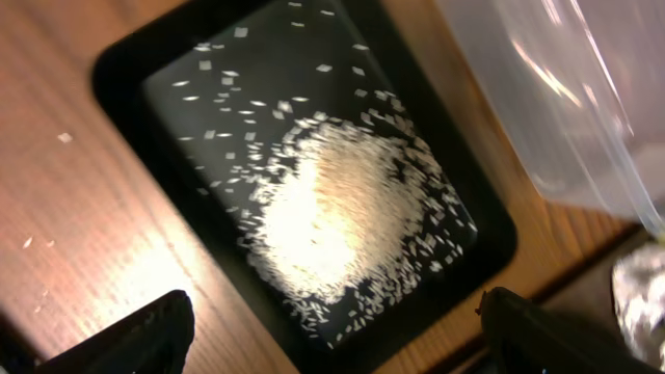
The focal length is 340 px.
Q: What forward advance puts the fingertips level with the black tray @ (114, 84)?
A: 0.152 m
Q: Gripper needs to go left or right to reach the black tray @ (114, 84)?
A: left
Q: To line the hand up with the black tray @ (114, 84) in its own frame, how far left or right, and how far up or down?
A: left by 0.141 m and up by 0.037 m
